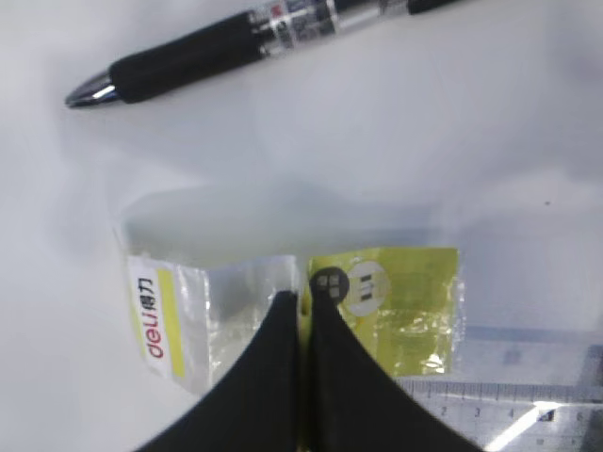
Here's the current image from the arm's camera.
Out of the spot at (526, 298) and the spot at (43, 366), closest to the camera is the spot at (526, 298).
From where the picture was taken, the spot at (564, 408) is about 6 in away.
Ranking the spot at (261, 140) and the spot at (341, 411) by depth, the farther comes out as the spot at (261, 140).
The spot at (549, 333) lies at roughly 6 in from the camera.
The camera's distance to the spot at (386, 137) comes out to 5 in.
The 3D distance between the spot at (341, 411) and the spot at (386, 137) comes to 3 in.
